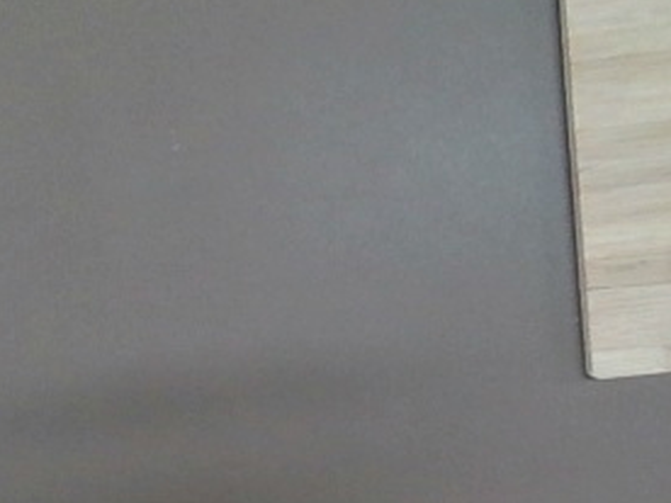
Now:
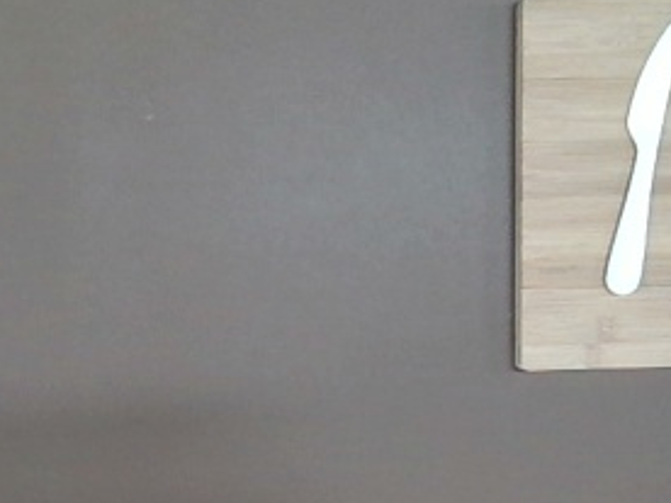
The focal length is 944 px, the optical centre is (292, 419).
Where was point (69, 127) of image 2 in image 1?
[95, 166]
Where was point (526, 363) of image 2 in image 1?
[597, 370]
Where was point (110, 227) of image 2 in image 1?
[146, 264]
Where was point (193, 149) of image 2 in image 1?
[223, 175]
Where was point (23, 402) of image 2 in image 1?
[74, 449]
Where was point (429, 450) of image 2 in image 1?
[498, 470]
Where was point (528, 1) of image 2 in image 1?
out of view
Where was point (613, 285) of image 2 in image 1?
out of view
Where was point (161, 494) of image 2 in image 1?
out of view
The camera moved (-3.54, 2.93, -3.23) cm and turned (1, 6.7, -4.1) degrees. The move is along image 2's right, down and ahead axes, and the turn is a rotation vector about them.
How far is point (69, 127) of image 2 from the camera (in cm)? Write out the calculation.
Match in image 1: (95, 166)
Lens distortion: small
Corrected for the turn = (95, 166) rotated by (-1, -6.7, 4.1) degrees = (-3, 158)
Disparity in x = -3 − 69 = -72 px
Pixels from centre = -3 − 292 = -295 px
Depth = (focal length × move right − pixels from centre × move ahead) ÷ disparity = (944 × (-3.54) − (-295) × (-3.23)) ÷ (-72) = (-3341.76 − 952.85) ÷ (-72) = -4294.61 ÷ (-72) = 59.6 cm
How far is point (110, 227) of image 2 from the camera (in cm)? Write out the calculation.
Match in image 1: (146, 264)
Lens distortion: small
Corrected for the turn = (146, 264) rotated by (-1, -6.7, 4.1) degrees = (42, 263)
Disparity in x = 42 − 110 = -68 px
Pixels from centre = 42 − 292 = -250 px
Depth = (focal length × move right − pixels from centre × move ahead) ÷ disparity = (944 × (-3.54) − (-250) × (-3.23)) ÷ (-68) = (-3341.76 − 807.5) ÷ (-68) = -4149.26 ÷ (-68) = 61.0 cm
